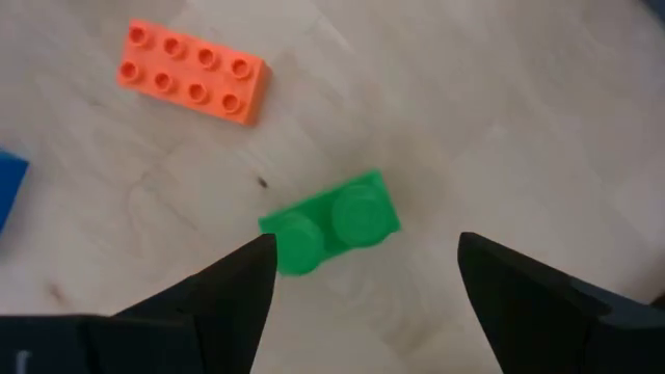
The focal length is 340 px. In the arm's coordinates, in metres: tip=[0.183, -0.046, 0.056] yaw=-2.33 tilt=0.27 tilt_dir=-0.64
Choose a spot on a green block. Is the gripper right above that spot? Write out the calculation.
Green block: at (345, 219)
Spot straight below the gripper: (362, 225)
Gap right in the image ≈ -0.008 m
Gap up in the image ≈ 0.002 m
Image right, in the arm's axes = (cos(yaw), sin(yaw)) = (cos(-2.33), sin(-2.33)) = (-0.688, -0.725)
Image up, in the arm's axes = (-sin(yaw), cos(yaw)) = (0.725, -0.688)
Move = gap right · image right + gap up · image up = -0.008 · (-0.688, -0.725) + 0.002 · (0.725, -0.688) = (0.007, 0.004) m
Target = tip + move = (0.183, -0.046) + (0.007, 0.004) = (0.190, -0.042) m
Distance to move = √(0.007² + 0.004²) = 0.008 m
Lined up (within 0.02 m)? 0.008 < 0.02, so yes
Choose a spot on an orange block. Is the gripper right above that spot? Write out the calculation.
Orange block: at (185, 71)
Spot straight below the gripper: (362, 225)
Gap right in the image ≈ -0.080 m
Gap up in the image ≈ 0.067 m
Image right, in the arm's axes = (cos(yaw), sin(yaw)) = (cos(-2.33), sin(-2.33)) = (-0.688, -0.725)
Image up, in the arm's axes = (-sin(yaw), cos(yaw)) = (0.725, -0.688)
Move = gap right · image right + gap up · image up = -0.080 · (-0.688, -0.725) + 0.067 · (0.725, -0.688) = (0.104, 0.012) m
Target = tip + move = (0.183, -0.046) + (0.104, 0.012) = (0.287, -0.034) m
Distance to move = √(0.104² + 0.012²) = 0.105 m
Lined up (within 0.02 m)? 0.105 ≥ 0.02, so no
